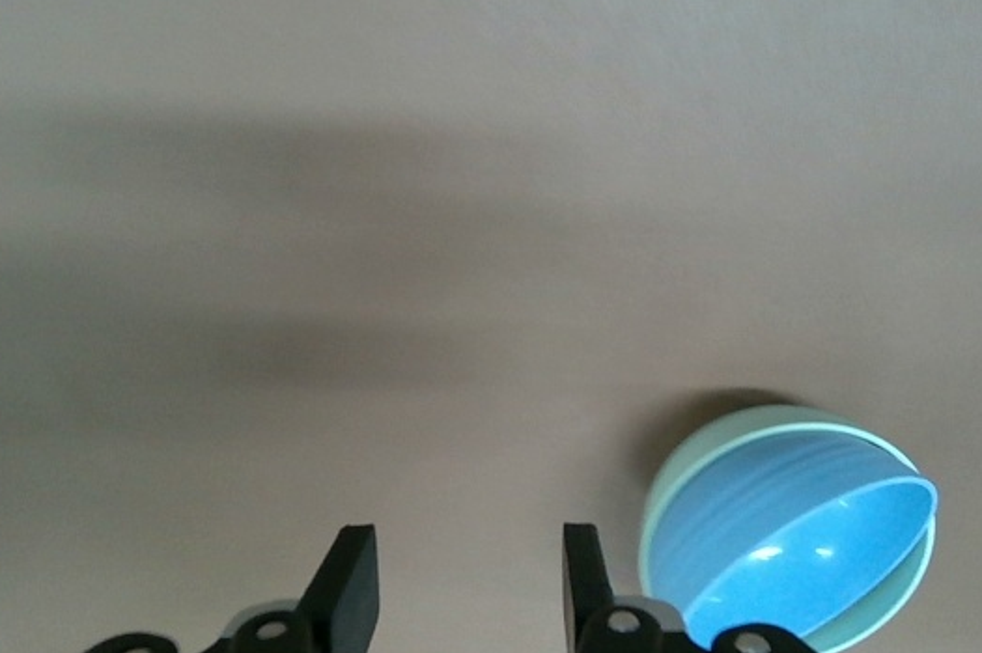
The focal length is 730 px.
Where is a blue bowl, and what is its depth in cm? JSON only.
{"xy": [790, 519], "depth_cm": 27.1}
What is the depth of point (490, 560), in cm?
38.9
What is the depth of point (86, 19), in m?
0.29
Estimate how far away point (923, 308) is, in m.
0.35
